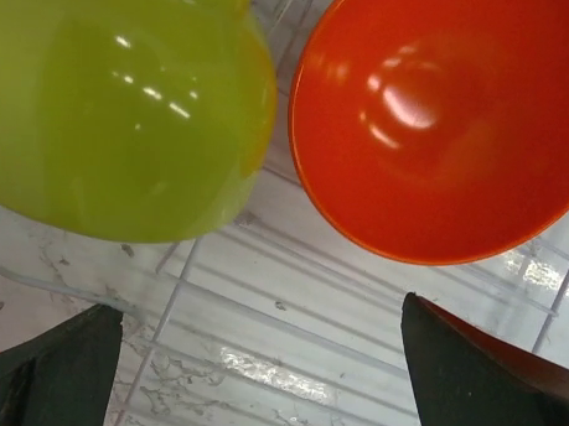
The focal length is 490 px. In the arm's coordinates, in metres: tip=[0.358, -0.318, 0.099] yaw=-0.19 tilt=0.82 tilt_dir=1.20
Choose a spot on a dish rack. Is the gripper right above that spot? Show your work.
Dish rack: at (263, 424)
Going straight down, the gripper lands at: (228, 271)
Error right in the image ≈ 0.017 m
Error up in the image ≈ -0.080 m
Image right, in the arm's axes = (cos(yaw), sin(yaw)) = (cos(-0.19), sin(-0.19)) = (0.982, -0.189)
Image up, in the arm's axes = (-sin(yaw), cos(yaw)) = (0.189, 0.982)
Move = error right × image right + error up × image up = 0.017 × (0.982, -0.189) + (-0.080) × (0.189, 0.982) = (0.002, -0.082) m
New position = tip + move = (0.358, -0.318) + (0.002, -0.082) = (0.360, -0.400) m
Distance to move = √(0.002² + (-0.082)²) = 0.082 m
Lined up (within 0.02 m)? 0.082 ≥ 0.02, so no
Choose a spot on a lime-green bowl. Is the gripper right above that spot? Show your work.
Lime-green bowl: at (89, 84)
Going straight down, the gripper lands at: (228, 271)
Error right in the image ≈ -0.043 m
Error up in the image ≈ 0.059 m
Image right, in the arm's axes = (cos(yaw), sin(yaw)) = (cos(-0.19), sin(-0.19)) = (0.982, -0.189)
Image up, in the arm's axes = (-sin(yaw), cos(yaw)) = (0.189, 0.982)
Move = error right × image right + error up × image up = -0.043 × (0.982, -0.189) + 0.059 × (0.189, 0.982) = (-0.031, 0.066) m
New position = tip + move = (0.358, -0.318) + (-0.031, 0.066) = (0.327, -0.252) m
Distance to move = √((-0.031)² + 0.066²) = 0.073 m
Lined up (within 0.02 m)? 0.073 ≥ 0.02, so no
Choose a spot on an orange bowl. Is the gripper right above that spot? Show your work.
Orange bowl: at (459, 99)
Going straight down, the gripper lands at: (228, 271)
Error right in the image ≈ 0.095 m
Error up in the image ≈ 0.076 m
Image right, in the arm's axes = (cos(yaw), sin(yaw)) = (cos(-0.19), sin(-0.19)) = (0.982, -0.189)
Image up, in the arm's axes = (-sin(yaw), cos(yaw)) = (0.189, 0.982)
Move = error right × image right + error up × image up = 0.095 × (0.982, -0.189) + 0.076 × (0.189, 0.982) = (0.108, 0.057) m
New position = tip + move = (0.358, -0.318) + (0.108, 0.057) = (0.466, -0.261) m
Distance to move = √(0.108² + 0.057²) = 0.122 m
Lined up (within 0.02 m)? 0.122 ≥ 0.02, so no
